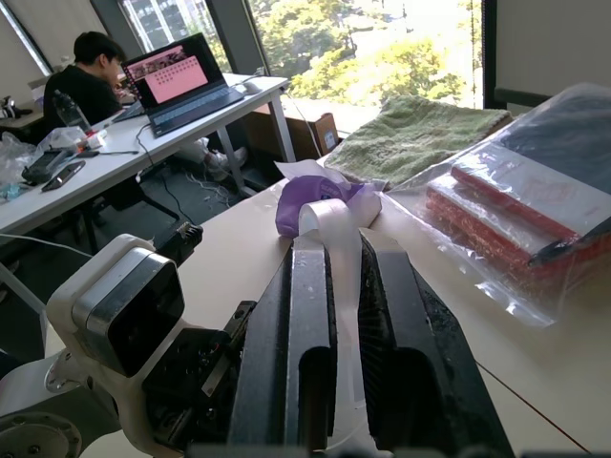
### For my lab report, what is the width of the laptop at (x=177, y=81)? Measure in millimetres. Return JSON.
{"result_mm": 325}

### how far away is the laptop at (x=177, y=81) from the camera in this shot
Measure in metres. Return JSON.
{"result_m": 1.43}

